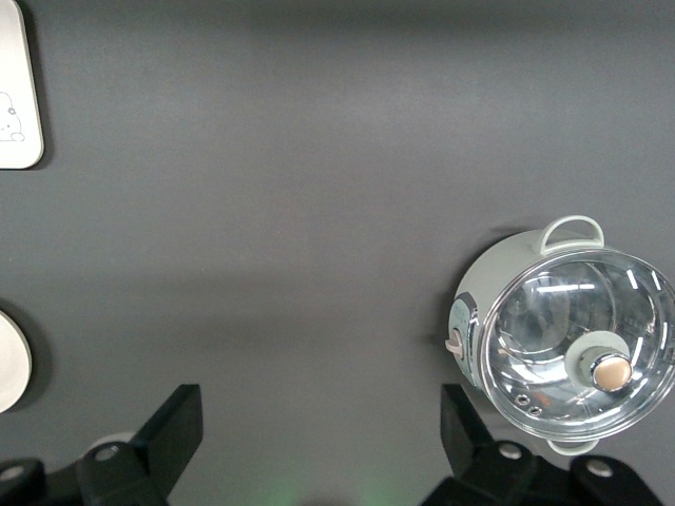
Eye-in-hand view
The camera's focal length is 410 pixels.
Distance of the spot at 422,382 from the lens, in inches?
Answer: About 24.7 in from the camera.
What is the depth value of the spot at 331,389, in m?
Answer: Looks like 0.631 m.
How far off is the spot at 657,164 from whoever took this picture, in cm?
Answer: About 55.4 cm.
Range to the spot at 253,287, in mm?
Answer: Approximately 594 mm.
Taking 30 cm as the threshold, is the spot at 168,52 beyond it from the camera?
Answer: yes
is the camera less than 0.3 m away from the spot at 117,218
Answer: no
